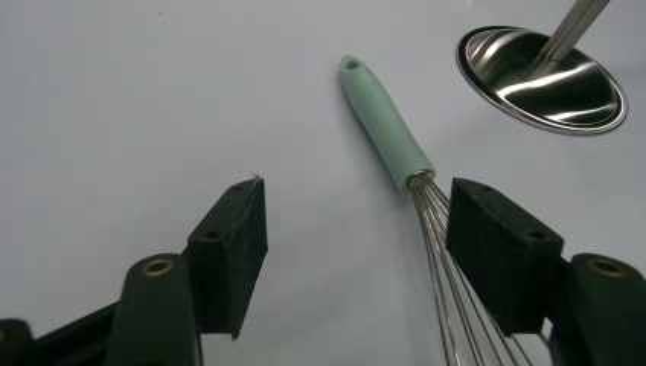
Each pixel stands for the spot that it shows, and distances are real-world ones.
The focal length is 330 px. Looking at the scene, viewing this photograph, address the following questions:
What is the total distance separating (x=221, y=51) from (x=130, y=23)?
0.271ft

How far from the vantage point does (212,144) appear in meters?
0.205

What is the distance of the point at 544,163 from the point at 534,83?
8.5 centimetres

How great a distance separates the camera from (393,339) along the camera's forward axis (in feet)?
0.497

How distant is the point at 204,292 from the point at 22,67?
260 millimetres

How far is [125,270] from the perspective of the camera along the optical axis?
0.156 metres

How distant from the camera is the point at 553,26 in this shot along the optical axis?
0.348 m

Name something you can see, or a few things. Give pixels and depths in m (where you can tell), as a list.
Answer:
- wires (438, 229)
- mint-green handle (386, 133): 0.198 m

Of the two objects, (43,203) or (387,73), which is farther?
(387,73)

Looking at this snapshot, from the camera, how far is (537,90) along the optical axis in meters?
0.267

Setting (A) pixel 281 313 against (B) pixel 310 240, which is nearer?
(A) pixel 281 313

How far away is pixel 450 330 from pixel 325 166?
110mm

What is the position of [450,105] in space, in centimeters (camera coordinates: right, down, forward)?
(9.7, -5.9, 25.2)

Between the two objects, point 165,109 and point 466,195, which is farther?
point 165,109

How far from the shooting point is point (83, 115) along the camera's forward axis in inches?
8.17

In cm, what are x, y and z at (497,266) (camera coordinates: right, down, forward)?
(4.2, 2.0, 7.8)

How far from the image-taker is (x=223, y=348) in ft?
0.465

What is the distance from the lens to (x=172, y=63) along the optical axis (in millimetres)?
246
